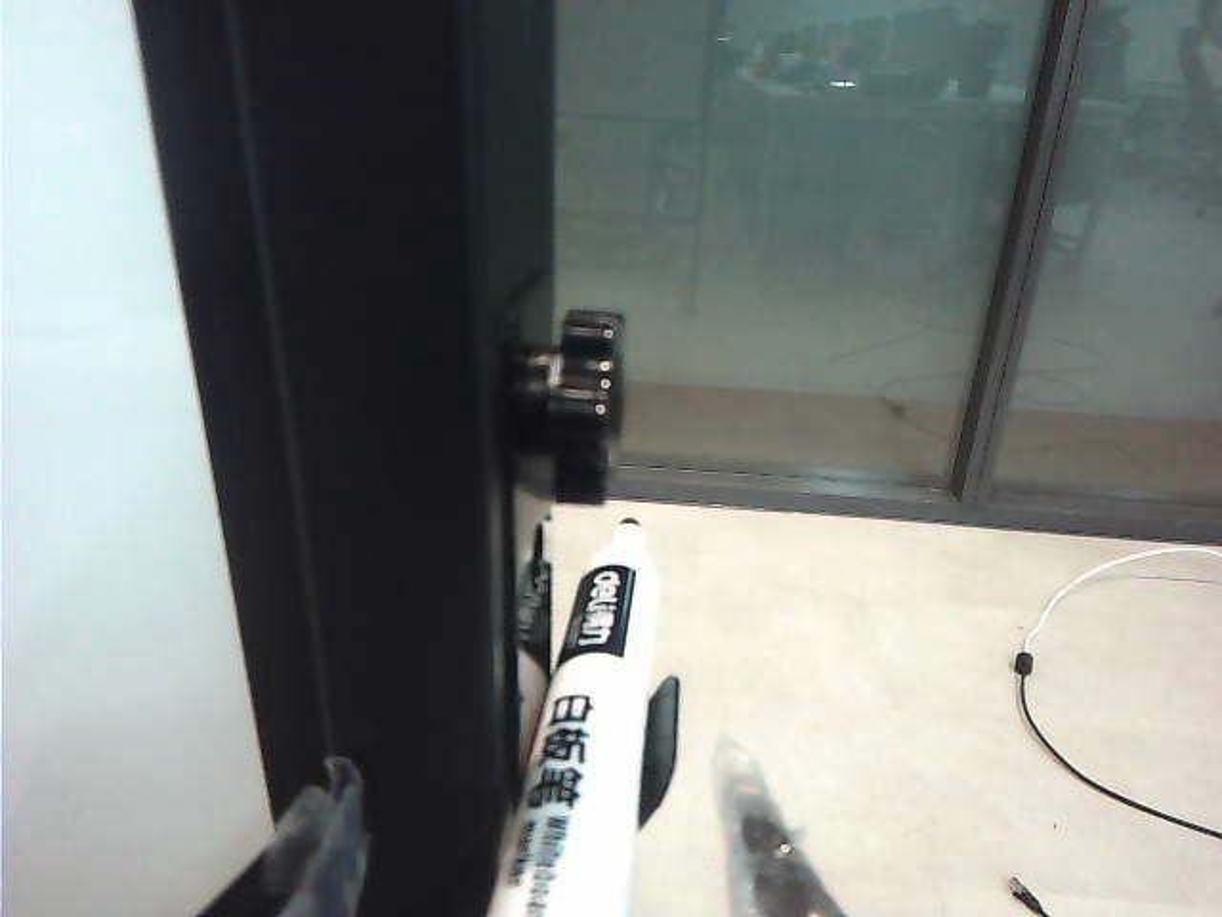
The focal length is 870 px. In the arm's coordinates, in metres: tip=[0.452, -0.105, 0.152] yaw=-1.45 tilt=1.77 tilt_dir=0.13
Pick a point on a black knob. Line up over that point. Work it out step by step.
Black knob: at (562, 392)
Spot straight below the gripper: (540, 811)
Offset right in the image ≈ 0.001 m
Offset up in the image ≈ 0.006 m
Image right, in the arm's axes = (cos(yaw), sin(yaw)) = (cos(-1.45), sin(-1.45)) = (0.121, -0.993)
Image up, in the arm's axes = (-sin(yaw), cos(yaw)) = (0.993, 0.121)
Move = offset right · image right + offset up · image up = 0.001 · (0.121, -0.993) + 0.006 · (0.993, 0.121) = (0.006, 0.000) m
Target = tip + move = (0.452, -0.105) + (0.006, 0.000) = (0.458, -0.105) m
Distance to move = √(0.006² + 0.000²) = 0.006 m
Already lined up (within 0.02 m)? 0.006 < 0.02, so yes
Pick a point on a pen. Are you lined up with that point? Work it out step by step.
Pen: at (589, 726)
Spot straight below the gripper: (540, 811)
Offset right in the image ≈ 0.005 m
Offset up in the image ≈ 0.015 m
Image right, in the arm's axes = (cos(yaw), sin(yaw)) = (cos(-1.45), sin(-1.45)) = (0.121, -0.993)
Image up, in the arm's axes = (-sin(yaw), cos(yaw)) = (0.993, 0.121)
Move = offset right · image right + offset up · image up = 0.005 · (0.121, -0.993) + 0.015 · (0.993, 0.121) = (0.015, -0.003) m
Target = tip + move = (0.452, -0.105) + (0.015, -0.003) = (0.467, -0.108) m
Distance to move = √(0.015² + (-0.003)²) = 0.015 m
Lined up (within 0.02 m)? 0.015 < 0.02, so yes
